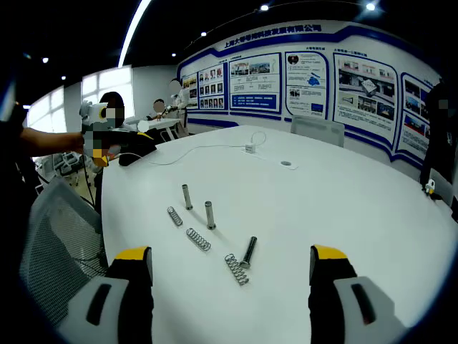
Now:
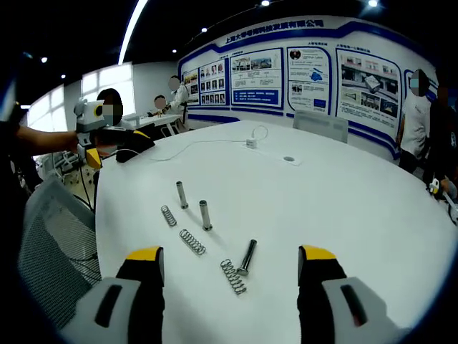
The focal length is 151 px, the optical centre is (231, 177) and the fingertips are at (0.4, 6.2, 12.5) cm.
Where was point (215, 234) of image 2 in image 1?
[218, 232]
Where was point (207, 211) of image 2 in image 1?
[211, 211]
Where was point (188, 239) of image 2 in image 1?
[194, 236]
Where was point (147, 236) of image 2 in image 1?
[152, 235]
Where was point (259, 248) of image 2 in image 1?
[260, 244]
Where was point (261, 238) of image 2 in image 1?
[261, 235]
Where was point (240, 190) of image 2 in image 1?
[241, 192]
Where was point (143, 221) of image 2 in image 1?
[150, 221]
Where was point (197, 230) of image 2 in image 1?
[202, 229]
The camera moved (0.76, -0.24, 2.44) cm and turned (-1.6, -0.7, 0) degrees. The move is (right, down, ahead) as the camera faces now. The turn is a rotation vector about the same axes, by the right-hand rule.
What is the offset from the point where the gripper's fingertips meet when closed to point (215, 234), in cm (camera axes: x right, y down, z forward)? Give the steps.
In image 1: (218, 232)
Lens distortion: small
Corrected for the turn = (218, 232) rotated by (1.6, 0.7, 0) degrees = (220, 227)
Parallax in y = 227 - 234 = -7 px, too small to triangulate
Depth ~ 23.6 cm
Right of the camera ~ -2.7 cm
Down from the camera ~ 9.4 cm
Offset = (right, down, depth) - fingertips = (-2.7, 9.4, 23.6) - (0.4, 6.2, 12.5) = (-3.1, 3.2, 11.1) cm
Would closing now pinch that exact spot? no
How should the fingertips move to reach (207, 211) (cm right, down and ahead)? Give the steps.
In image 1: (211, 211)
Lens distortion: small
Corrected for the turn = (211, 211) rotated by (1.6, 0.7, 0) degrees = (213, 207)
Parallax in x = 213 - 207 = 6 px, too small to triangulate
Depth ~ 22.6 cm
Right of the camera ~ -3.8 cm
Down from the camera ~ 5.2 cm
Offset = (right, down, depth) - fingertips = (-3.8, 5.2, 22.6) - (0.4, 6.2, 12.5) = (-4.2, -1.0, 10.1) cm
Would closing now pinch that exact spot? no
